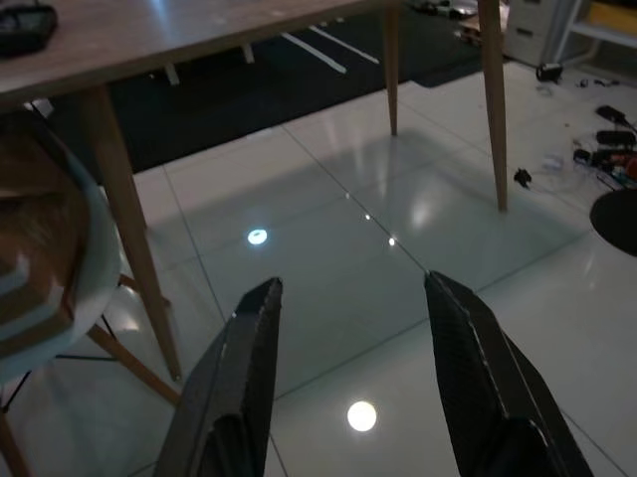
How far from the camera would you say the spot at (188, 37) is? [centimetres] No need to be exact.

54

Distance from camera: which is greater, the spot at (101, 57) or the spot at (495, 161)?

spot at (495, 161)

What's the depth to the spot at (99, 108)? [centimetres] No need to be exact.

57

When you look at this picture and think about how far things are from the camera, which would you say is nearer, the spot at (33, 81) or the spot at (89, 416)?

spot at (33, 81)

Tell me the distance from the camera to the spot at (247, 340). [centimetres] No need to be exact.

8

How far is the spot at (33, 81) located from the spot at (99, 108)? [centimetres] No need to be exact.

11

